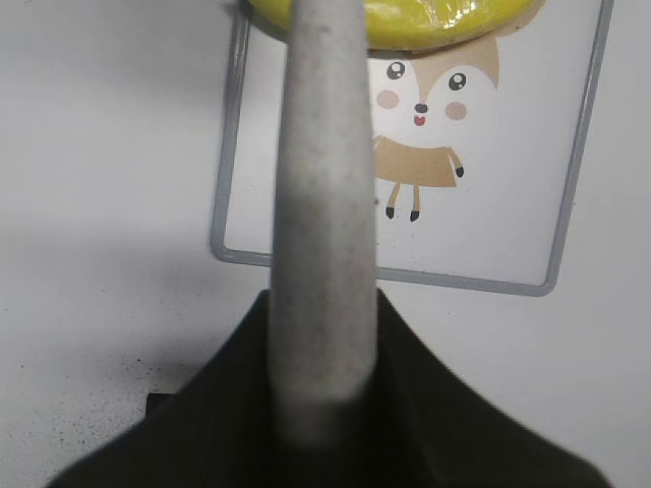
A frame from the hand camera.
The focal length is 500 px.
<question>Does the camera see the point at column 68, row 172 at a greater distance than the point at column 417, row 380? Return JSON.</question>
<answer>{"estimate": true}</answer>
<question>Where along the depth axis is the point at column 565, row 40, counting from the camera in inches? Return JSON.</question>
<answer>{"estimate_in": 12.1}</answer>
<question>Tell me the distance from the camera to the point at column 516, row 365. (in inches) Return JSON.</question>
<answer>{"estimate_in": 13.4}</answer>
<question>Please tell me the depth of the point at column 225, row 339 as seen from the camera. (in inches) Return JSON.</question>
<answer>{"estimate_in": 12.2}</answer>
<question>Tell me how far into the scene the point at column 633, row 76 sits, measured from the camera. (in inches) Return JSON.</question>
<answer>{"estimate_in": 12.5}</answer>
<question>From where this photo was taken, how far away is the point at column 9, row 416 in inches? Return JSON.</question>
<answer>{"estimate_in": 11.8}</answer>
